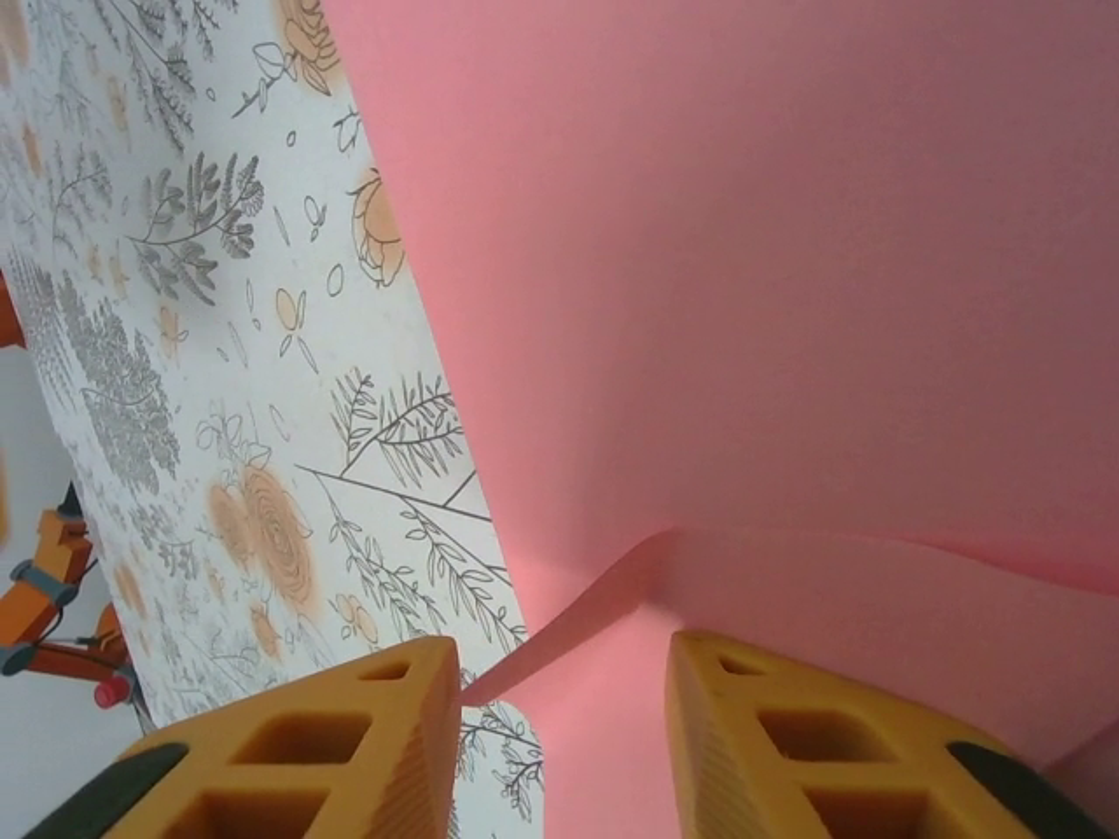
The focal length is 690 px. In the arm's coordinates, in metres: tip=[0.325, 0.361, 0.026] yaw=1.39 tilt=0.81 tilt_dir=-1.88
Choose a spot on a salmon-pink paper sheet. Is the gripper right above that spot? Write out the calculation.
Salmon-pink paper sheet: at (766, 263)
Going straight down, the gripper lands at: (604, 642)
Error right in the image ≈ 0.018 m
Error up in the image ≈ 0.055 m
Image right, in the arm's axes = (cos(yaw), sin(yaw)) = (cos(1.39), sin(1.39)) = (0.180, 0.984)
Image up, in the arm's axes = (-sin(yaw), cos(yaw)) = (-0.984, 0.180)
Move = error right × image right + error up × image up = 0.018 × (0.180, 0.984) + 0.055 × (-0.984, 0.180) = (-0.051, 0.028) m
New position = tip + move = (0.325, 0.361) + (-0.051, 0.028) = (0.274, 0.389) m
Length of the move = √((-0.051)² + 0.028²) = 0.058 m
Lined up (within 0.02 m)? 0.058 ≥ 0.02, so no
